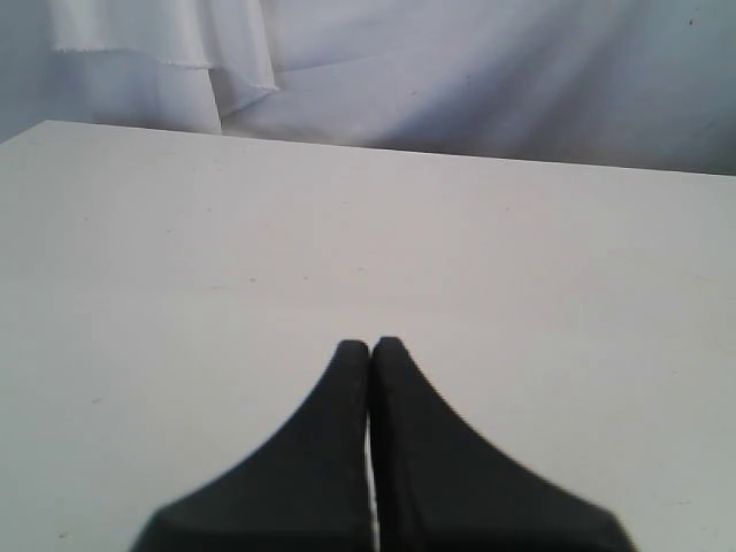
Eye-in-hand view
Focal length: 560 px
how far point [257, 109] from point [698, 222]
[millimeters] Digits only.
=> 641
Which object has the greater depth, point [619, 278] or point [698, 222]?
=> point [698, 222]
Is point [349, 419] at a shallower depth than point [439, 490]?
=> no
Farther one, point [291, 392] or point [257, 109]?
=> point [257, 109]
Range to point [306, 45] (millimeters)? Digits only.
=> 843
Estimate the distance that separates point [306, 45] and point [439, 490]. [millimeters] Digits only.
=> 853
